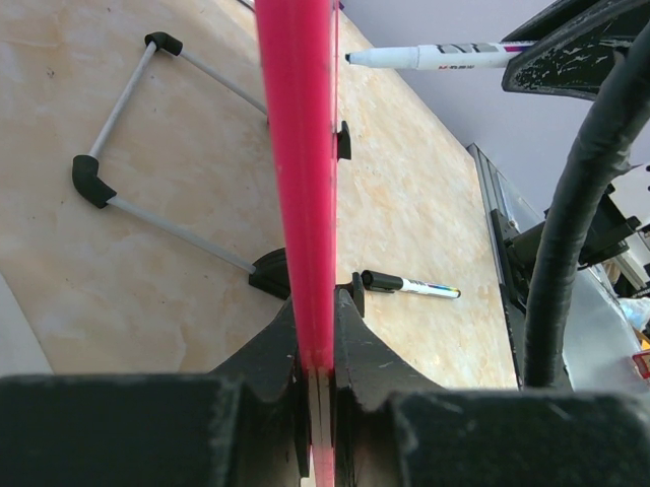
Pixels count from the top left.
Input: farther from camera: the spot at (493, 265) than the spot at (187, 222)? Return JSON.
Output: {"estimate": true}
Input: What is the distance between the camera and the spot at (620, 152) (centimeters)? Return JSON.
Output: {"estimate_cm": 8.0}
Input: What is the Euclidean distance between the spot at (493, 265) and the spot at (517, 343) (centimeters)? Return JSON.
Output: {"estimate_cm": 12.1}
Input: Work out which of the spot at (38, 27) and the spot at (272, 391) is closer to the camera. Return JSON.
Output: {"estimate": "spot at (272, 391)"}
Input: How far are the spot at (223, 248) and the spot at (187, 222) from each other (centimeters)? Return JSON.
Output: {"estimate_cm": 2.3}
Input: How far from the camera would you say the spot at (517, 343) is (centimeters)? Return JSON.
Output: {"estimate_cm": 47.4}
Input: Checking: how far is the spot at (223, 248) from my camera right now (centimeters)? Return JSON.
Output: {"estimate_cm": 23.4}
